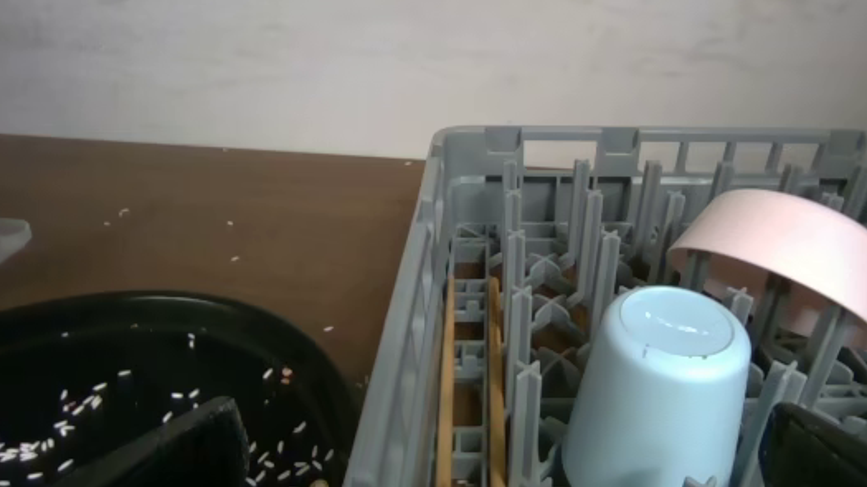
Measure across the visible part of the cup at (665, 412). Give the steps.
Actual span ≈ 6.3 cm
Edge pixels: (580, 387), (737, 433)
Span in pixels = √((737 − 580)² + (433 − 387)²) = 164 px
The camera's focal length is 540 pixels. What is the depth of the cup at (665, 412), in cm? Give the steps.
Depth = focal length × actual span / span in pixels = 540 × 6.3 / 164 = 20.7 cm
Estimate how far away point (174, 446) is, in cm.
7.5
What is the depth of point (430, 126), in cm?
63.8
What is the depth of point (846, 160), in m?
0.464
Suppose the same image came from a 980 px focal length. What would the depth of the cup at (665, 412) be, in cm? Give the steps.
Depth = focal length × actual span / span in pixels = 980 × 6.3 / 164 = 37.6 cm
